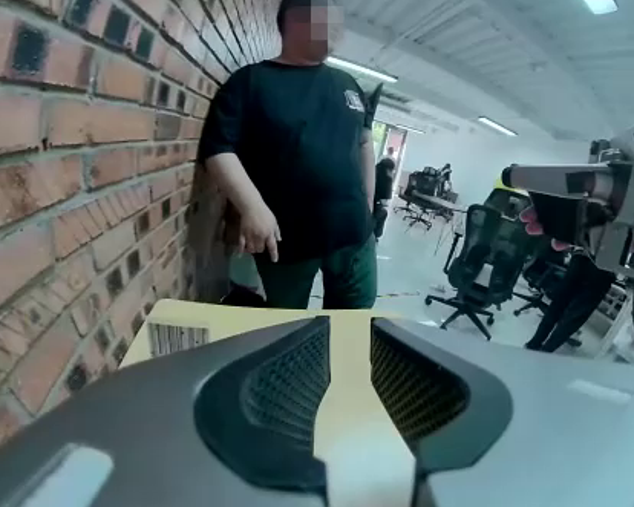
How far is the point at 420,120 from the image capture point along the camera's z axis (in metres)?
3.831

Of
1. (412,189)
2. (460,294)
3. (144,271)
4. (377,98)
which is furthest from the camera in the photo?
(412,189)

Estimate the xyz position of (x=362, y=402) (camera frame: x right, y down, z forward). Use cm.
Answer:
(7.1, 26.1, 37.7)

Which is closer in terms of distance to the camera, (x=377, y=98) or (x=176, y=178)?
(x=176, y=178)

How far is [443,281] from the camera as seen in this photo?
2377 mm

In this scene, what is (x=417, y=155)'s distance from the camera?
4.363 m

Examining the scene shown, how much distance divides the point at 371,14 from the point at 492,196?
8.697ft

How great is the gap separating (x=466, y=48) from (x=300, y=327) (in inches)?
145.47

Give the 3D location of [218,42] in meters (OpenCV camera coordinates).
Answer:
(-0.296, -0.560, 0.457)

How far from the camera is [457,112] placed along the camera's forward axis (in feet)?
10.993

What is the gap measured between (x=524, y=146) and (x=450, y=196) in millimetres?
1935

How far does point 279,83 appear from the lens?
569mm

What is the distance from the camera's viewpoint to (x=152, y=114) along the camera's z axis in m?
0.320

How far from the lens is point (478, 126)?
3.602 metres

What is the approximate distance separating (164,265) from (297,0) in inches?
34.57

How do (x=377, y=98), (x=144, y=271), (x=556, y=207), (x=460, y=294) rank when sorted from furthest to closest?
1. (x=460, y=294)
2. (x=377, y=98)
3. (x=144, y=271)
4. (x=556, y=207)

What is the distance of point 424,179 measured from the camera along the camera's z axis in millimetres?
4044

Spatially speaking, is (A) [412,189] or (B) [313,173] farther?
(A) [412,189]

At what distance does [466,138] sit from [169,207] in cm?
526.0

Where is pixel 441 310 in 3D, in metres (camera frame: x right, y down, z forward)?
(1.079, 0.536, 1.885)

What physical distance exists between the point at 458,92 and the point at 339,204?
424.2 centimetres

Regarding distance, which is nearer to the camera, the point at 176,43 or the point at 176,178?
the point at 176,43

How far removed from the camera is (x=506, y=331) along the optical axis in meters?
1.648
